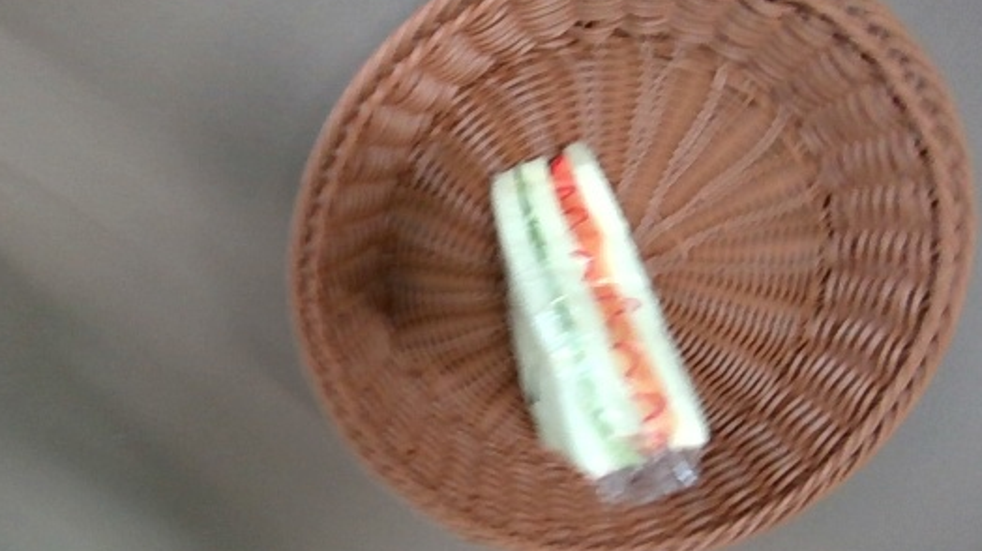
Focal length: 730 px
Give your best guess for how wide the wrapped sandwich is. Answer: Looks like 6.5 cm.
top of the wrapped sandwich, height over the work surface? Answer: Its top is 13.2 cm up.
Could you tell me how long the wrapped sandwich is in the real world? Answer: It comes to about 15.3 cm.
